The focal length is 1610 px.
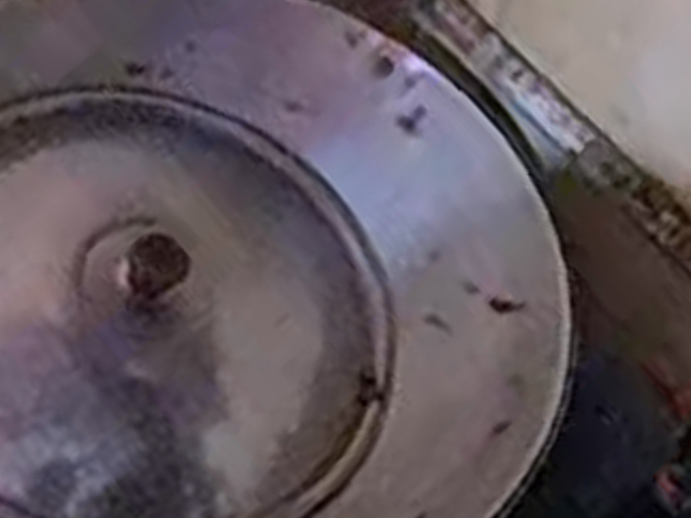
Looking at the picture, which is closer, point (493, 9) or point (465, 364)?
point (465, 364)

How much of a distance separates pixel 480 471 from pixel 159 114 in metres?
0.275

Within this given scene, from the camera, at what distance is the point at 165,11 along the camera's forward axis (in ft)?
2.943

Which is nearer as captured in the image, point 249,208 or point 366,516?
point 366,516

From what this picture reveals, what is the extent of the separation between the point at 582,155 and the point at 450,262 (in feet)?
0.315

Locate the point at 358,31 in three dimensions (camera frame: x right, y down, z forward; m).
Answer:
(0.007, -0.127, 0.893)

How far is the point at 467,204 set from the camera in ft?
2.843

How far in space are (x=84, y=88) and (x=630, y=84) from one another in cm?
29.7

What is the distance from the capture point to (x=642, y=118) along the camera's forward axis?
2.794ft

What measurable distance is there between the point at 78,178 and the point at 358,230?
15.4cm

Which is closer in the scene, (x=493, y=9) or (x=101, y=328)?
(x=101, y=328)

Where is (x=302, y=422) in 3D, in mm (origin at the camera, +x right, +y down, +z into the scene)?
(-23, 86, 846)

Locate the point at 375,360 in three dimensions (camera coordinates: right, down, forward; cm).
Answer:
(1.5, 5.3, 84.5)

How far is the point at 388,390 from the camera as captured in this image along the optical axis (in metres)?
0.836

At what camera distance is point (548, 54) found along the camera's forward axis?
907 mm

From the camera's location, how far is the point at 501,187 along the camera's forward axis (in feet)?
2.829

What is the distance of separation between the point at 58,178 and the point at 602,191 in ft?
0.963

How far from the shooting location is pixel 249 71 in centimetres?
89.4

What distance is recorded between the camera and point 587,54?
0.881 meters

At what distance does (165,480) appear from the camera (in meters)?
0.842

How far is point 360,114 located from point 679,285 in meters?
0.195
